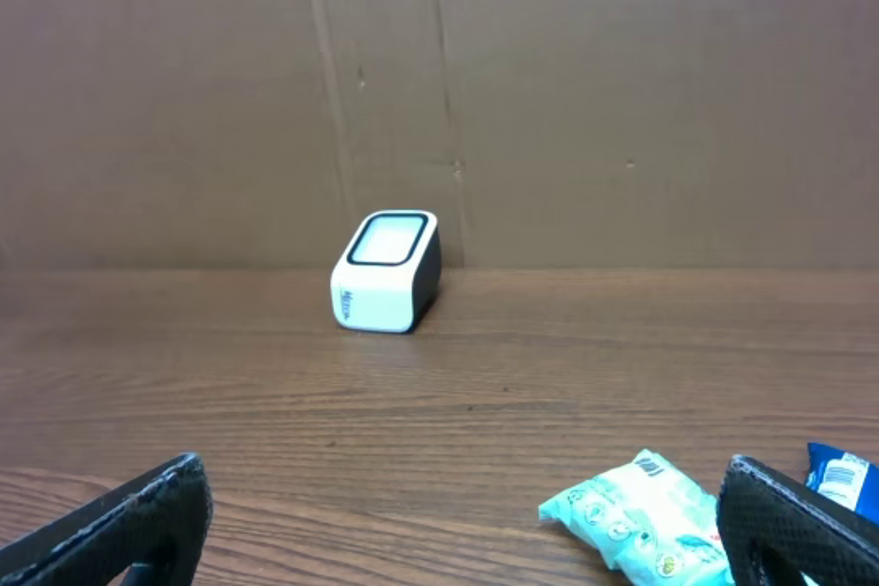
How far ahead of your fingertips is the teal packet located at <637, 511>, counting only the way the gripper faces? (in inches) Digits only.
4.8
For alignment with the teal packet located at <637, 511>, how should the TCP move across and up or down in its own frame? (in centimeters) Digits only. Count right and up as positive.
(8.7, -13.8)
